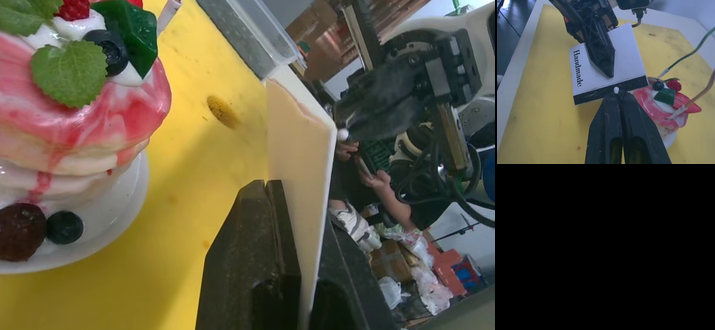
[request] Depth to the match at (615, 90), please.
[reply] 11 cm
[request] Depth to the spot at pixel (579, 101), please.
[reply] 15 cm
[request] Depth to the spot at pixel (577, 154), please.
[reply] 18 cm
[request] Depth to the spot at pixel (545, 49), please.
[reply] 29 cm
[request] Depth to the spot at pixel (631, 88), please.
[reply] 14 cm
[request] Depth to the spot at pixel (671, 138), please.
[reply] 21 cm
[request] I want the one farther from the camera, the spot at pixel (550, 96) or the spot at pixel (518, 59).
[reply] The spot at pixel (518, 59)
